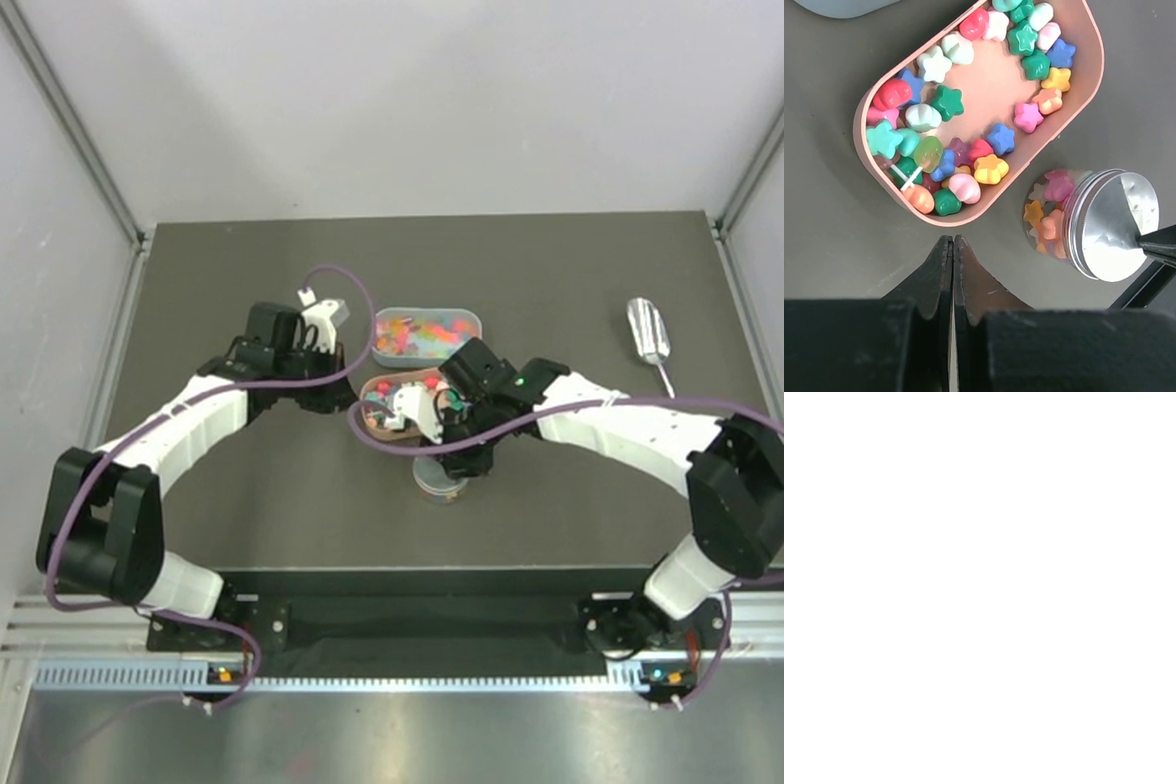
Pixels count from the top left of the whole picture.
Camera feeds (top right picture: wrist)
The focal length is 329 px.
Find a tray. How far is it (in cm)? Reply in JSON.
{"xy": [1091, 93], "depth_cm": 24.1}
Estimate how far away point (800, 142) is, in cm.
20.0
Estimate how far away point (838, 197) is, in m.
0.213
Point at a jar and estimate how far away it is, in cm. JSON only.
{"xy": [1052, 220], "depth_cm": 25.3}
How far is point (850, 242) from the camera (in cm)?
22.0
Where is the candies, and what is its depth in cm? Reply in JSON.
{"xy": [949, 100], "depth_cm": 21.6}
